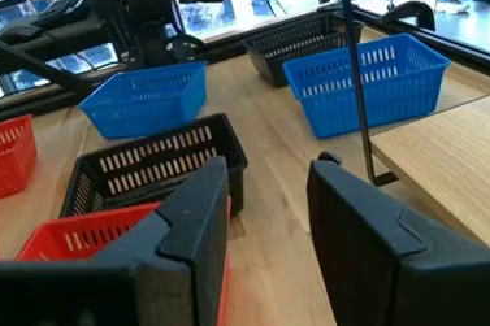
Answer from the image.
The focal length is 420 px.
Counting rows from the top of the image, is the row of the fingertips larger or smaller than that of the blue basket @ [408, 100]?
The row number is larger for the fingertips.
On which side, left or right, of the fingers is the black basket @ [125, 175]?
Left, judging by the image.
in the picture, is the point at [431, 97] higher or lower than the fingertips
In the picture, the point at [431, 97] appears higher than the fingertips.
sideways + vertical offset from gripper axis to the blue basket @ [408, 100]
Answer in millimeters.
Move the gripper 171 millimeters to the right and 93 millimeters down.
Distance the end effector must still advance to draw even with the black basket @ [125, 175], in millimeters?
That'd be 282 millimeters.
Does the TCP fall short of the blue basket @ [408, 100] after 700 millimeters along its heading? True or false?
False
